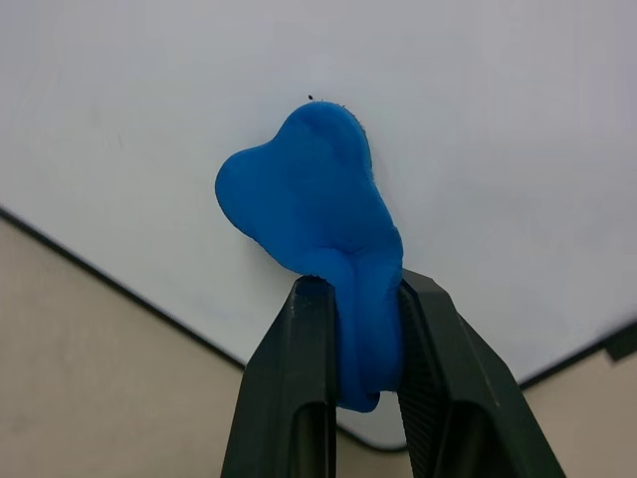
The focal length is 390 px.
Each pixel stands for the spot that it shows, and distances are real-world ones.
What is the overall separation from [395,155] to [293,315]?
0.052 m

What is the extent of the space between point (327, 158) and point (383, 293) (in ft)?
0.104

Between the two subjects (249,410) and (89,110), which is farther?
(89,110)

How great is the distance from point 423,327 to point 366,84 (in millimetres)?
60

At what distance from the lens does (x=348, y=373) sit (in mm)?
79

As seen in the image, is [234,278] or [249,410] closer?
[249,410]

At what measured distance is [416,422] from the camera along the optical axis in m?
0.070

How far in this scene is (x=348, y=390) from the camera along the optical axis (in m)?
0.079

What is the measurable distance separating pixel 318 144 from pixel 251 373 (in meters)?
0.050

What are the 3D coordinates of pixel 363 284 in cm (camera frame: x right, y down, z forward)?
(1.1, 1.0, 8.3)

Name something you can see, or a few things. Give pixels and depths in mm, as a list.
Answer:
- blue eraser [309, 214]: 91 mm

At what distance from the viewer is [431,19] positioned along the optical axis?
8.9 centimetres

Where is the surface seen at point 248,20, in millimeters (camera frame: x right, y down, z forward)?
(-16, -53, 94)

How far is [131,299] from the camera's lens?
0.382ft

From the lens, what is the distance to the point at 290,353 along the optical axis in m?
0.064

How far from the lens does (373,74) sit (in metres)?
0.095

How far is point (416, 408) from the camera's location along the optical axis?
0.229 feet
